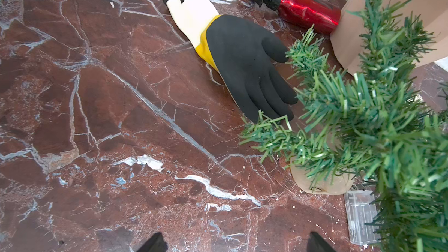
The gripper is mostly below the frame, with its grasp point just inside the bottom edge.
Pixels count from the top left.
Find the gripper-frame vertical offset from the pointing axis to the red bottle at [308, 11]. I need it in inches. It's 5.1 inches up in the gripper's frame.
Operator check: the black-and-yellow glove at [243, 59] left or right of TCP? The black-and-yellow glove at [243, 59]? right.
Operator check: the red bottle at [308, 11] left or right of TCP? The red bottle at [308, 11]? right.
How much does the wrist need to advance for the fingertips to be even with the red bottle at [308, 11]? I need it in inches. Approx. 12.9 inches.
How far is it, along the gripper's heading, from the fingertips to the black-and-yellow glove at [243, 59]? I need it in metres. Roughly 0.227 metres.
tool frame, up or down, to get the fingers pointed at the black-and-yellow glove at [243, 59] It's up.
